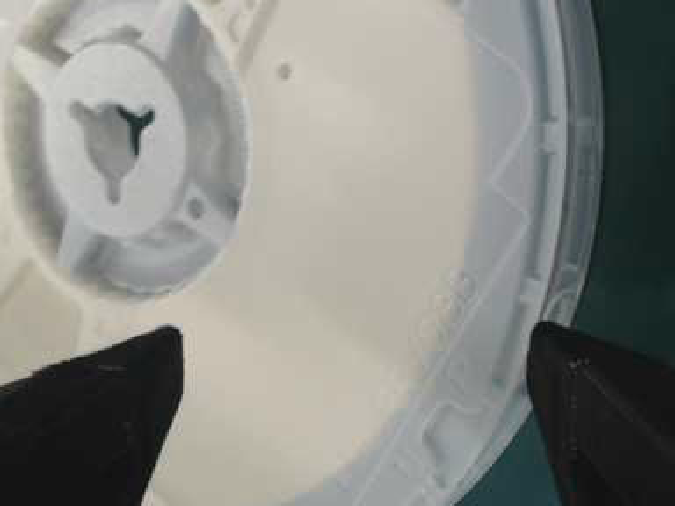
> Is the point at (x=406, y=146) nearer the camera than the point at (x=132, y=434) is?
no
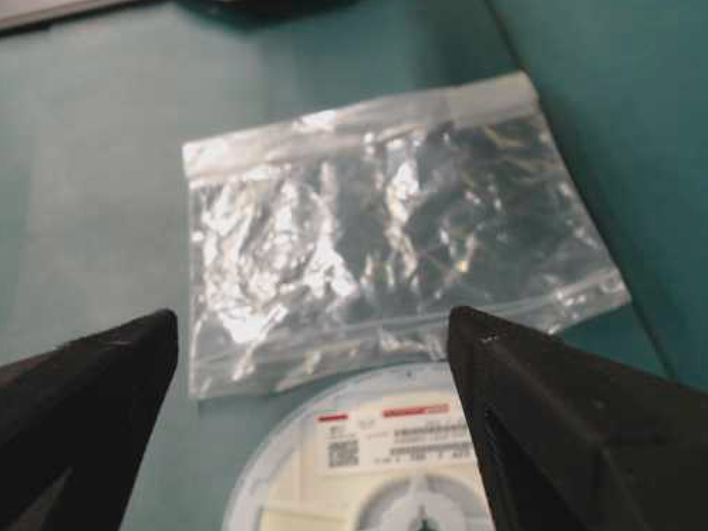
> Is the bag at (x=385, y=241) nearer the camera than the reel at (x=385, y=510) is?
no
